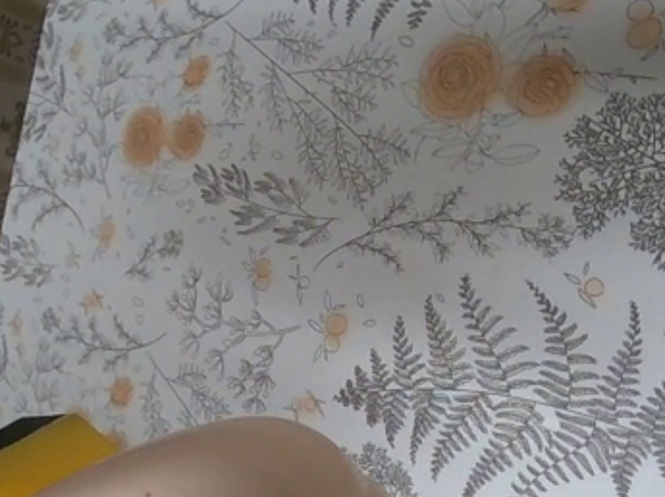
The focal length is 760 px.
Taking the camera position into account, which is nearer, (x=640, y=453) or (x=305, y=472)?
(x=305, y=472)

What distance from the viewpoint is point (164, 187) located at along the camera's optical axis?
46.6 centimetres

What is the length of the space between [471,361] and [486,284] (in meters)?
0.035

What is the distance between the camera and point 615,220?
310mm

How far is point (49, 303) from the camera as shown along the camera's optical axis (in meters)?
0.522

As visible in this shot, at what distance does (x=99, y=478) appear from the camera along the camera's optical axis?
0.084 m

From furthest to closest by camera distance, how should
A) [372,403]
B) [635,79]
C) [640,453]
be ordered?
[372,403] > [635,79] > [640,453]

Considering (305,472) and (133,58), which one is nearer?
(305,472)

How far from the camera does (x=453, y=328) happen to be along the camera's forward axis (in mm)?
343

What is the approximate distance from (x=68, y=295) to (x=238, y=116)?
0.181m

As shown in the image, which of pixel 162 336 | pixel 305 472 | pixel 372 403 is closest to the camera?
pixel 305 472

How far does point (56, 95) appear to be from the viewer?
0.549m

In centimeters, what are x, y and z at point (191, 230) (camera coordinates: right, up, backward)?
(-8.4, 1.1, -44.8)

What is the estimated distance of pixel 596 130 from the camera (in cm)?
32.1

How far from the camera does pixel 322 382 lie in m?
0.378

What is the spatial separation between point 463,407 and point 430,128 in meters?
0.131

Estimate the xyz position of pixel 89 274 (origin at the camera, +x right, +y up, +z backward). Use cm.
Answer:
(-16.4, -1.7, -49.9)

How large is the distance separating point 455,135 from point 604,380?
12.8 centimetres

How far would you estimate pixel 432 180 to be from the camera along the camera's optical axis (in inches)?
14.18

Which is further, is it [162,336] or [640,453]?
[162,336]

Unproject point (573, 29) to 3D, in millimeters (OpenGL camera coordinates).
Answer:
(101, 91, -333)

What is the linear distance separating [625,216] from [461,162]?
0.254 feet

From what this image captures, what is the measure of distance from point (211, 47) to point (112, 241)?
138mm
